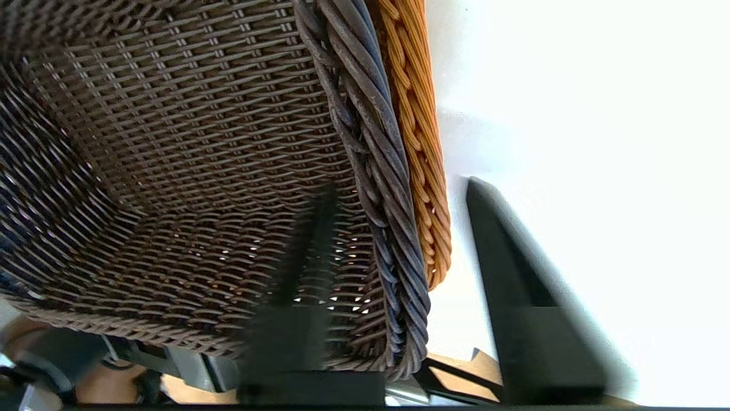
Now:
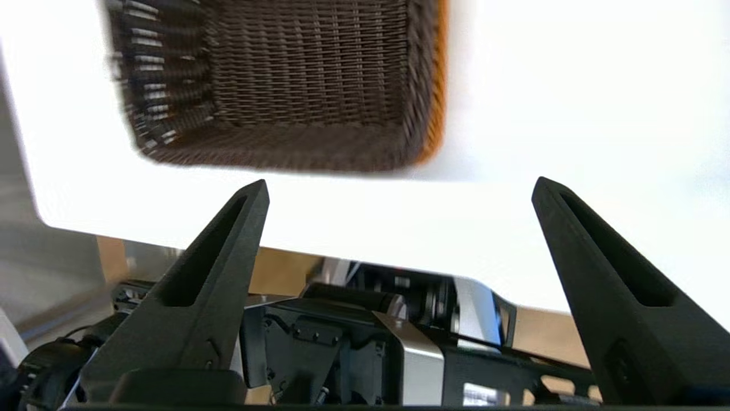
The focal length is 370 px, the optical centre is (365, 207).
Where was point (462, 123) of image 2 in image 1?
[477, 130]
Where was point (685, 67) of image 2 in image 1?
out of view
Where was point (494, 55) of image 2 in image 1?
[541, 32]
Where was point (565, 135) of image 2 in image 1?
[624, 161]
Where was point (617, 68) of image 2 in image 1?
out of view
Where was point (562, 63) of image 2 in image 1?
[647, 55]
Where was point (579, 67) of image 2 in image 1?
[674, 62]
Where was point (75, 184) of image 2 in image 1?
out of view
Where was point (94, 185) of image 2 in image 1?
out of view
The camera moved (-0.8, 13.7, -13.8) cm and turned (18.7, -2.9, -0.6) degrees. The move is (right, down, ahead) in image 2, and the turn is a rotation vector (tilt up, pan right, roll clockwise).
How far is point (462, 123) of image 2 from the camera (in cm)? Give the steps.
In image 1: (477, 130)
Lens distortion: small
With the camera's turn undone = (477, 130) rotated by (-18.7, 2.9, 0.6) degrees = (496, 253)
Parallax in y = 253 - 123 = 130 px
Pixels from centre = 253 - 207 = 46 px
Depth = (focal length × move down - pixels from centre × move ahead) / parallax = (370 × 13.7 - 46 × (-13.8)) / 130 = (5069 - (-634.8)) / 130 = 5703.8 / 130 = 43.9 cm
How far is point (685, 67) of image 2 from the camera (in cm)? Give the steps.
In image 1: out of view, so can't triangulate
Depth ≈ 36.3 cm
